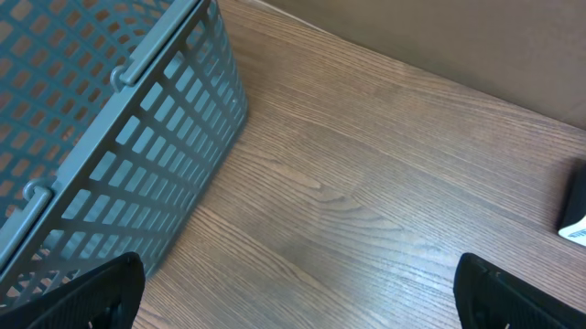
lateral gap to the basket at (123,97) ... Left by 130 mm
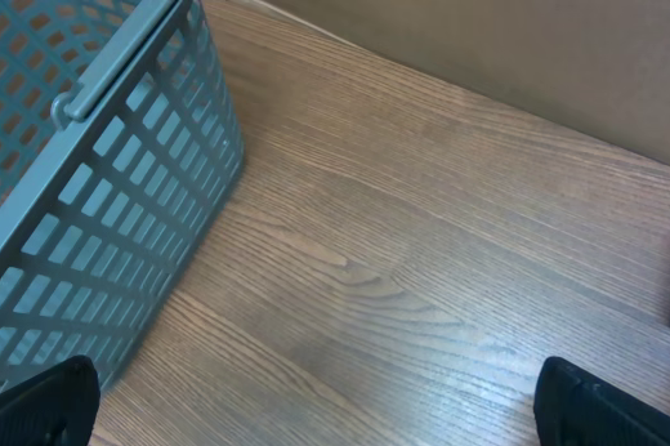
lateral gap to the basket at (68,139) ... Left by 128 mm
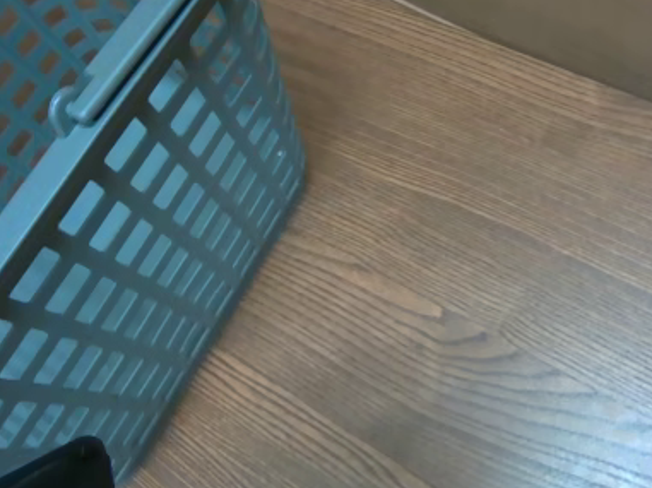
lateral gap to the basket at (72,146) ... Left by 127 mm
